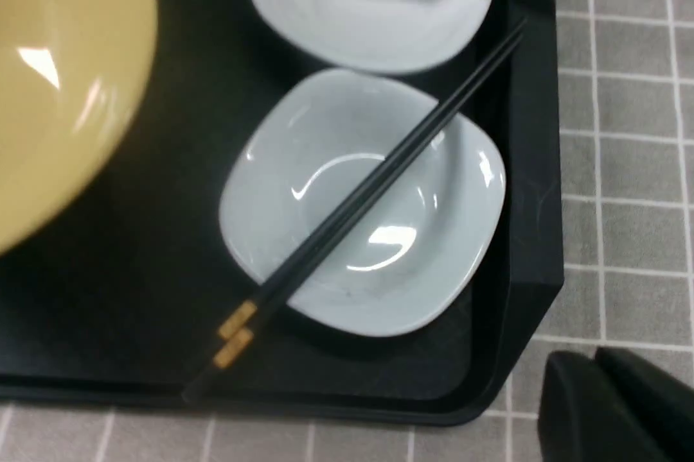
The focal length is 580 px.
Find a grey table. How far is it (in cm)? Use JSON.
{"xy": [662, 224], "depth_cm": 30.6}
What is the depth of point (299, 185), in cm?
29.5
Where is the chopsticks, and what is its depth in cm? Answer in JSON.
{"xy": [366, 192], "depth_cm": 27.1}
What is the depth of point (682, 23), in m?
0.336
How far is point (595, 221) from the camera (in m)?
0.306
